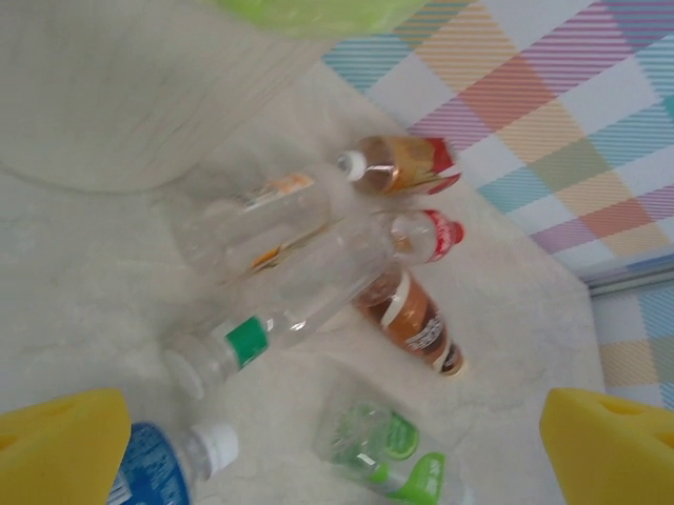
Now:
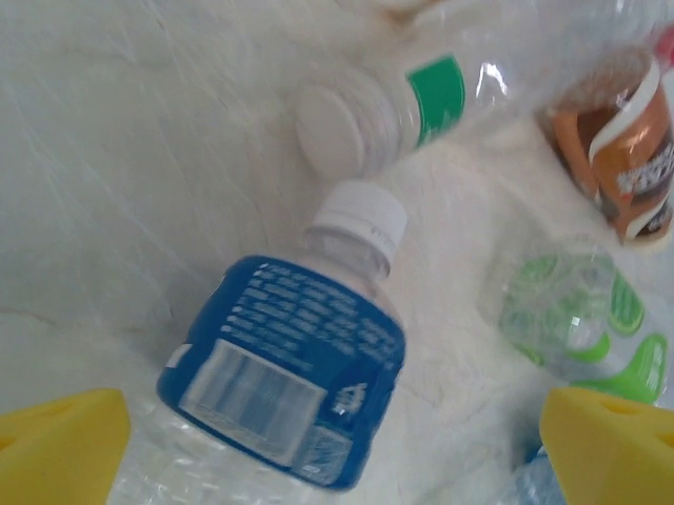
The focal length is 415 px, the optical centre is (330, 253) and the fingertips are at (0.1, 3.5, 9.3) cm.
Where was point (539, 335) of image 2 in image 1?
[347, 466]
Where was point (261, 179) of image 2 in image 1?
[146, 395]
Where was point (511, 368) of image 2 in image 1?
[346, 491]
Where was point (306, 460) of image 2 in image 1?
out of view
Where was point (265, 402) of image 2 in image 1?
out of view
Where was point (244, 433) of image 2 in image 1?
out of view
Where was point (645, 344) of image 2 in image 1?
[421, 462]
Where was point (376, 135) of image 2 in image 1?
[208, 373]
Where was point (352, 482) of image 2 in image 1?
out of view
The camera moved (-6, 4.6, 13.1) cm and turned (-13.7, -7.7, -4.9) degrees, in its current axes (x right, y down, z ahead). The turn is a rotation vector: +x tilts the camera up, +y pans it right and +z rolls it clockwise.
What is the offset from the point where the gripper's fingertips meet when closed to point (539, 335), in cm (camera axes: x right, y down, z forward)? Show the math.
Same point in image 1: (347, 466)
Lens distortion: small
With the camera's turn undone = (347, 466) rotated by (13.7, 7.7, 4.9) degrees = (387, 357)
Parallax in x = 387 - 539 = -152 px
Pixels from centre = 387 - 330 = 57 px
Depth = (focal length * move right - pixels from centre * move ahead) / parallax = (415 * (-6) - 57 * 13.1) / (-152) = (-2490 - 746.7) / (-152) = -3236.7 / (-152) = 21.3 cm
Right of the camera = (x - centre x) * depth / focal length = (539 - 330) * 21.3 / 415 = 10.7 cm
Down from the camera = (y - centre y) * depth / focal length = (335 - 253) * 21.3 / 415 = 4.2 cm
From the fingertips = (right, down, depth) - fingertips = (10.7, 4.2, 21.3) - (0.1, 3.5, 9.3) = (10.6, 0.7, 12.0) cm
Would the fingertips close on that exact spot? no
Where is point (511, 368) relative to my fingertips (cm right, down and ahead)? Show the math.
Same point in image 1: (346, 491)
Lens distortion: small
With the camera's turn undone = (346, 491) rotated by (13.7, 7.7, 4.9) degrees = (384, 377)
Parallax in x = 384 - 511 = -127 px
Pixels from centre = 384 - 330 = 54 px
Depth = (focal length * move right - pixels from centre * move ahead) / parallax = (415 * (-6) - 54 * 13.1) / (-127) = (-2490 - 707.4) / (-127) = -3197.4 / (-127) = 25.2 cm
Right of the camera = (x - centre x) * depth / focal length = (511 - 330) * 25.2 / 415 = 11.0 cm
Down from the camera = (y - centre y) * depth / focal length = (368 - 253) * 25.2 / 415 = 7.0 cm
From the fingertips = (right, down, depth) - fingertips = (11.0, 7.0, 25.2) - (0.1, 3.5, 9.3) = (10.9, 3.5, 15.9) cm
Would the fingertips close on that exact spot? no
